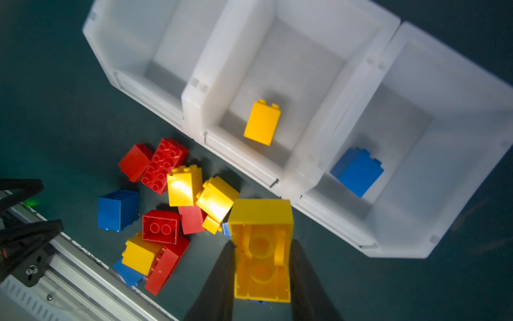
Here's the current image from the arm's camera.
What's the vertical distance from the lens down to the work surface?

24 cm

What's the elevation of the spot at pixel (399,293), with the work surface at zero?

0 cm

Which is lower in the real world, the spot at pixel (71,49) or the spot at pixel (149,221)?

The spot at pixel (71,49)

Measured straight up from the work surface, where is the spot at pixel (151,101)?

4 cm

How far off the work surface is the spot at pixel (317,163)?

8 cm

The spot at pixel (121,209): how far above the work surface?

3 cm

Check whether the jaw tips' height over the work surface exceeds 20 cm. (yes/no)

No

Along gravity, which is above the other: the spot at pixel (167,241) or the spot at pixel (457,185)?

The spot at pixel (457,185)

